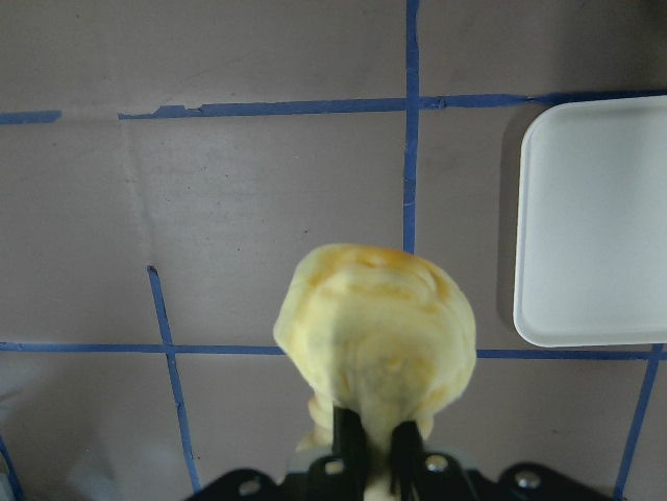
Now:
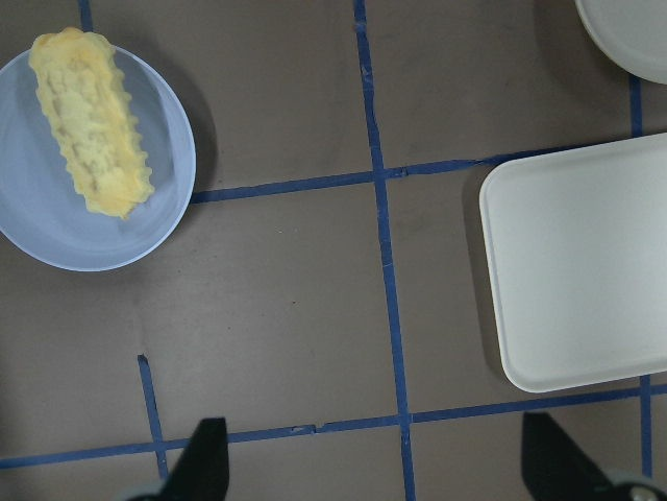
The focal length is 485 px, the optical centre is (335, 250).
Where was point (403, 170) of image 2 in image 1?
[441, 101]
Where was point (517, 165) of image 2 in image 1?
[573, 108]
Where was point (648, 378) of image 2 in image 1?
[661, 346]
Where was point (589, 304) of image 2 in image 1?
[619, 266]
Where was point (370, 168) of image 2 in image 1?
[403, 94]
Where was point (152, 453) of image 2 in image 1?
[162, 354]
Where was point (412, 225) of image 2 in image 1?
[442, 164]
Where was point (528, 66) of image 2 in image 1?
out of view
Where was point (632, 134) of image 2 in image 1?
out of view
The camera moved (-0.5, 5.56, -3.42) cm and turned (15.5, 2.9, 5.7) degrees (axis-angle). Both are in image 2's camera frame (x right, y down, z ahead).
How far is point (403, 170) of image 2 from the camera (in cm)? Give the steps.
In image 1: (441, 101)
Lens distortion: small
With the camera's turn undone = (441, 101) rotated by (-15.5, -2.9, -5.7) degrees = (403, 229)
Disparity in y = 229 - 170 = 59 px
Pixels from centre = 229 - 250 = -21 px
Depth = (focal length × move down - pixels from centre × move ahead) / disparity = (485 × 5.56 - (-21) × (-3.42)) / 59 = (2696.6 - 71.82) / 59 = 2624.78 / 59 = 44.5 cm
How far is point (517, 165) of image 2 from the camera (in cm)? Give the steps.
In image 1: (573, 108)
Lens distortion: small
With the camera's turn undone = (573, 108) rotated by (-15.5, -2.9, -5.7) degrees = (525, 224)
Disparity in y = 224 - 165 = 59 px
Pixels from centre = 224 - 250 = -26 px
Depth = (focal length × move down - pixels from centre × move ahead) / disparity = (485 × 5.56 - (-26) × (-3.42)) / 59 = (2696.6 - 88.92) / 59 = 2607.68 / 59 = 44.2 cm
